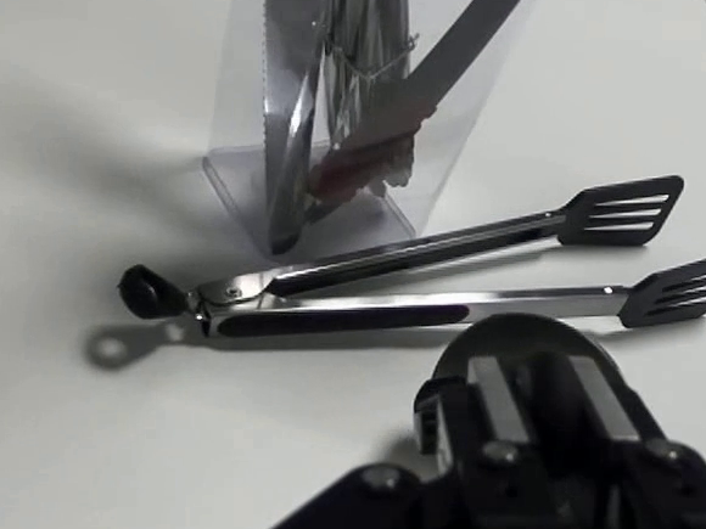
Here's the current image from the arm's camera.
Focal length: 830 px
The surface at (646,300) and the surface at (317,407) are 200 mm apart.
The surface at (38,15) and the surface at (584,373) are 464 mm apart.
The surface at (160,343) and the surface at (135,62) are 225 mm apart.
